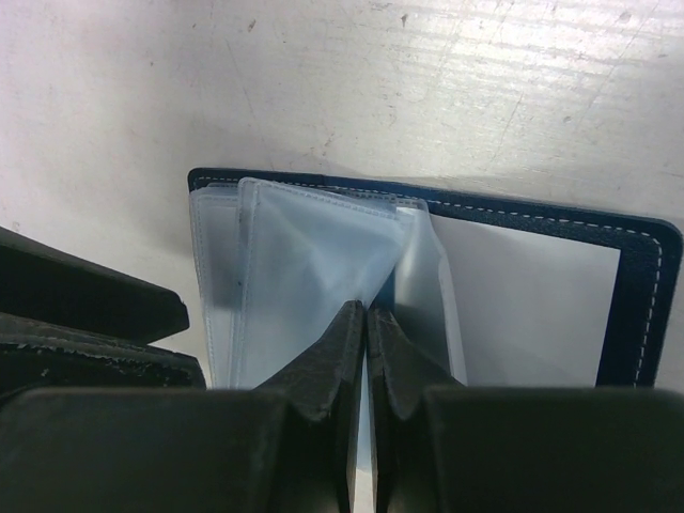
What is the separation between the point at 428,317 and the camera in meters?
0.137

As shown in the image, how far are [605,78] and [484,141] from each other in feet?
0.104

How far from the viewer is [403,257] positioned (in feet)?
0.446

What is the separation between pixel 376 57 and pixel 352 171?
0.113 ft

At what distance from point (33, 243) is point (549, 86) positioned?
14.9 cm

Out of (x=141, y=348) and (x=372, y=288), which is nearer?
(x=141, y=348)

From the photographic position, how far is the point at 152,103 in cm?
18.8

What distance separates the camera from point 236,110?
0.543ft

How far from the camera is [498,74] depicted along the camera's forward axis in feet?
0.379

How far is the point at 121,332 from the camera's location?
0.154 m

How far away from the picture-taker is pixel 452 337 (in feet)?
0.449

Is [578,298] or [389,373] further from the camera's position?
[578,298]

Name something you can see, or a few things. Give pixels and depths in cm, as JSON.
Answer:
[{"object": "navy card holder", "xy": [635, 306], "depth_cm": 11.1}]

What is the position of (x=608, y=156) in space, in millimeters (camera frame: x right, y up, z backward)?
(64, 24, -107)

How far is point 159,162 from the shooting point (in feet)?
0.640

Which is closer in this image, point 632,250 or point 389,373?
point 389,373

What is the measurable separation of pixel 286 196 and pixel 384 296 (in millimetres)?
43

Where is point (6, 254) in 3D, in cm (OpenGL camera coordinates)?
(-9.1, 0.0, -13.2)
